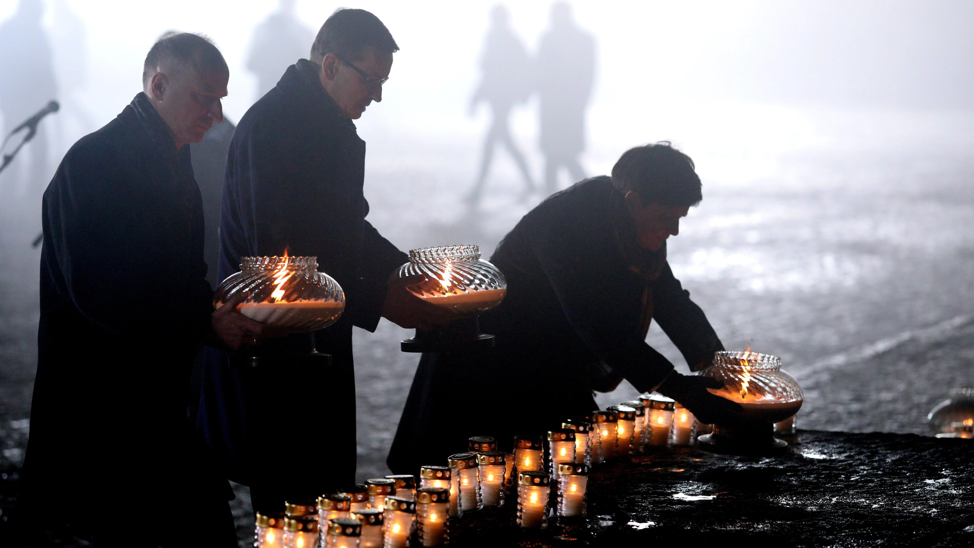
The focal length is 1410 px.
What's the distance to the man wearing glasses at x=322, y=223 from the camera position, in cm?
422 centimeters

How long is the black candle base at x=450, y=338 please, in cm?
27 centimeters

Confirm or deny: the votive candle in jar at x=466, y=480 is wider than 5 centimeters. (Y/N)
Y

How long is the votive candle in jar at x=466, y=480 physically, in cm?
16 centimeters

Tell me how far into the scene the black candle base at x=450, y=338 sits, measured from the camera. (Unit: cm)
407 centimeters

